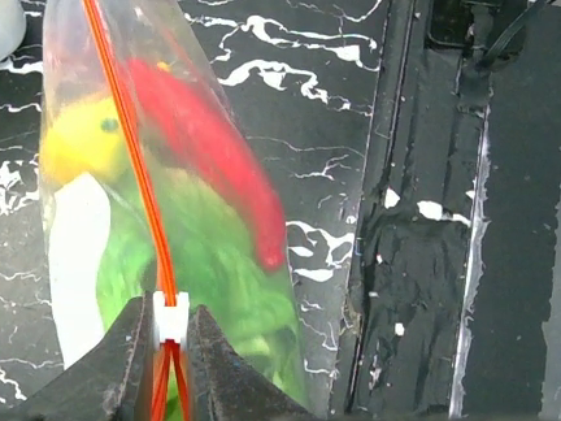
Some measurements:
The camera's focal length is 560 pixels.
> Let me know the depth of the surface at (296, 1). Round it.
47 cm
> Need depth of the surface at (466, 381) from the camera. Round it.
40 cm
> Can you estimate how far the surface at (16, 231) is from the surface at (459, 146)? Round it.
34 cm
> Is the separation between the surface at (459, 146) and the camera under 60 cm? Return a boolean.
True
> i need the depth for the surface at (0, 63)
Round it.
45 cm
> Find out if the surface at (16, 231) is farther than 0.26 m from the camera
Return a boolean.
True
